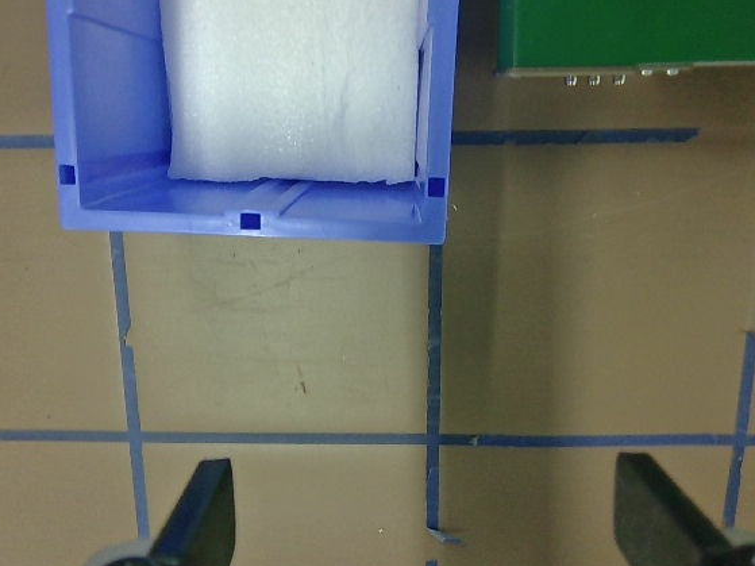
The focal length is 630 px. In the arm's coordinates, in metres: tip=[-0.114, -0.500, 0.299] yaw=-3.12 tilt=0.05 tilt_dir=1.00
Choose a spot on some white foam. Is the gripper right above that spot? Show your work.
White foam: pixel (291, 16)
Where the gripper would land: (401, 261)
Offset right in the picture ≈ -0.070 m
Offset up in the picture ≈ 0.168 m
Picture right, in the arm's axes = (cos(yaw), sin(yaw)) = (cos(-3.12), sin(-3.12)) = (-1.000, -0.022)
Picture up, in the arm's axes = (-sin(yaw), cos(yaw)) = (0.022, -1.000)
Move = offset right × picture right + offset up × picture up = -0.070 × (-1.000, -0.022) + 0.168 × (0.022, -1.000) = (0.074, -0.166) m
Target = tip + move = (-0.114, -0.500) + (0.074, -0.166) = (-0.040, -0.666) m
Distance to move = √(0.074² + (-0.166)²) = 0.182 m
Lined up (within 0.02 m)? 0.182 ≥ 0.02, so no
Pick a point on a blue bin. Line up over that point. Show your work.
Blue bin: pixel (111, 97)
Where the gripper would land: (401, 261)
Offset right in the picture ≈ -0.164 m
Offset up in the picture ≈ 0.114 m
Picture right, in the arm's axes = (cos(yaw), sin(yaw)) = (cos(-3.12), sin(-3.12)) = (-1.000, -0.022)
Picture up, in the arm's axes = (-sin(yaw), cos(yaw)) = (0.022, -1.000)
Move = offset right × picture right + offset up × picture up = -0.164 × (-1.000, -0.022) + 0.114 × (0.022, -1.000) = (0.167, -0.110) m
Target = tip + move = (-0.114, -0.500) + (0.167, -0.110) = (0.053, -0.610) m
Distance to move = √(0.167² + (-0.110)²) = 0.200 m
Lined up to begin with (within 0.02 m)? 0.200 ≥ 0.02, so no
